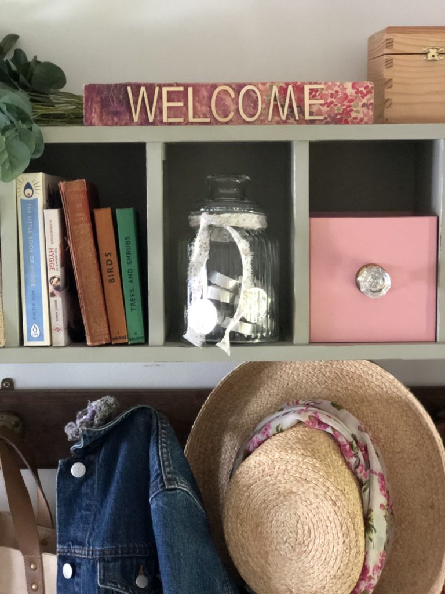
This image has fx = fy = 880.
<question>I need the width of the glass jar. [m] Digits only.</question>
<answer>0.107</answer>
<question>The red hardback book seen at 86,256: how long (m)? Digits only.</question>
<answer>0.177</answer>
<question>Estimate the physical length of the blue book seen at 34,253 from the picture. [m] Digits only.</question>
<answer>0.183</answer>
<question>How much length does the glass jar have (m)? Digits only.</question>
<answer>0.192</answer>
